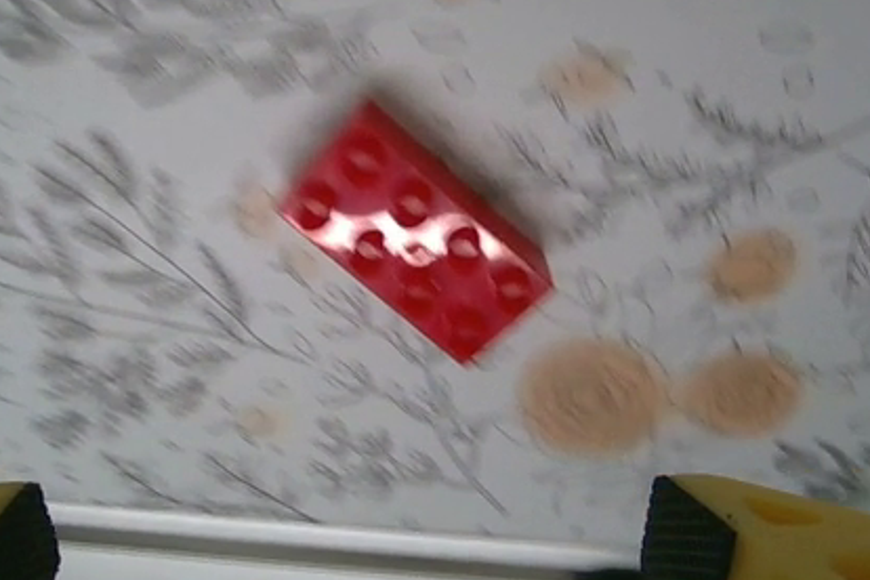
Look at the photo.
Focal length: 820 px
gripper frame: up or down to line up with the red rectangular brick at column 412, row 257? down
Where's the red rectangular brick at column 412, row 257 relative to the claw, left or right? right
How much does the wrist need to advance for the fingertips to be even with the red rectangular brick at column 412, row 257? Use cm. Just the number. 10.3
